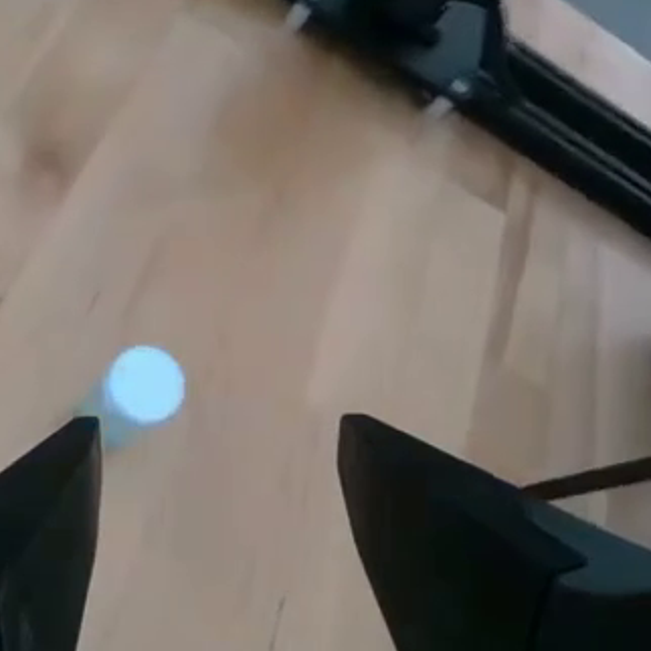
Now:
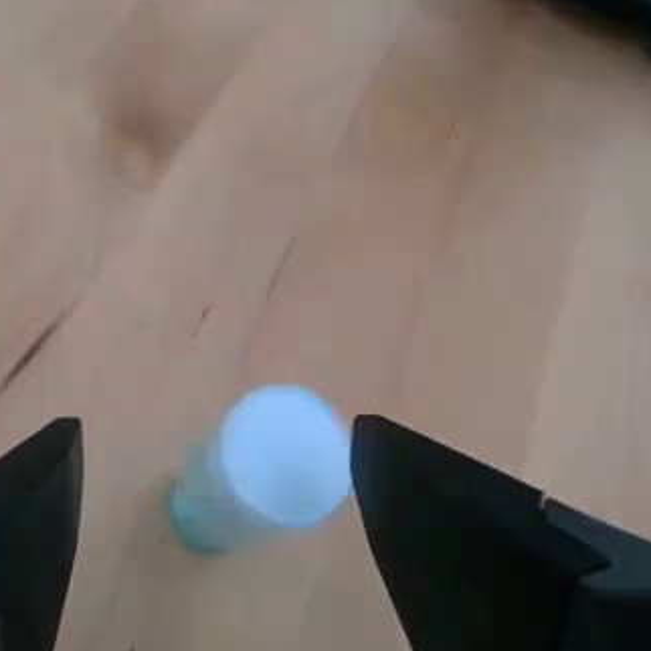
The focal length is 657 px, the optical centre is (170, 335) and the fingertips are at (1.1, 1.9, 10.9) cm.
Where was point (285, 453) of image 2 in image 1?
[150, 386]
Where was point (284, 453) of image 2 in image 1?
[149, 386]
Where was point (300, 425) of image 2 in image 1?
[156, 371]
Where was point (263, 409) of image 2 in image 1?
[136, 362]
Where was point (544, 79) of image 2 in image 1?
[339, 118]
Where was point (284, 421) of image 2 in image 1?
[147, 369]
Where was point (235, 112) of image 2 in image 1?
[118, 144]
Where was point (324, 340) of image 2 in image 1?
[176, 314]
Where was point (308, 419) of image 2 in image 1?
[160, 367]
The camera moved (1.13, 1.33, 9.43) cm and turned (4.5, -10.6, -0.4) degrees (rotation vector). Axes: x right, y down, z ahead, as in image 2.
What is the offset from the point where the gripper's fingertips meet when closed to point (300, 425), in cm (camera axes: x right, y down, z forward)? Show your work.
Same point in image 1: (156, 371)
Lens distortion: small
With the camera's turn undone = (156, 371) rotated by (-4.5, 10.6, 0.4) degrees = (278, 424)
Parallax in x = 278 - 300 = -22 px
Pixels from centre = 278 - 170 = 108 px
Depth = (focal length · move right - pixels from centre · move ahead) / parallax = (657 · 1.13 - 108 · 9.43) / (-22) = (742.41 - 1018.44) / (-22) = -276.03 / (-22) = 12.5 cm
Right of the camera = (x - centre x) · depth / focal length = (300 - 170) · 12.5 / 657 = 2.5 cm
Down from the camera = (y - centre y) · depth / focal length = (425 - 335) · 12.5 / 657 = 1.7 cm
From the fingertips = (right, down, depth) - fingertips = (2.5, 1.7, 12.5) - (1.1, 1.9, 10.9) = (1.4, -0.2, 1.6) cm
Would closing now pinch that exact spot? no
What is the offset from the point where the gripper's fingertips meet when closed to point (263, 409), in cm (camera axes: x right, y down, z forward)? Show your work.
Same point in image 1: (136, 362)
Lens distortion: small
With the camera's turn undone = (136, 362) rotated by (-4.5, 10.6, 0.4) degrees = (258, 415)
Parallax in y = 415 - 409 = 6 px, too small to triangulate
Depth ≈ 12.6 cm
Right of the camera = (x - centre x) · depth / focal length = (263 - 170) · 12.6 / 657 = 1.8 cm
Down from the camera = (y - centre y) · depth / focal length = (409 - 335) · 12.6 / 657 = 1.4 cm
From the fingertips = (right, down, depth) - fingertips = (1.8, 1.4, 12.6) - (1.1, 1.9, 10.9) = (0.7, -0.5, 1.7) cm
Would closing now pinch that exact spot? no
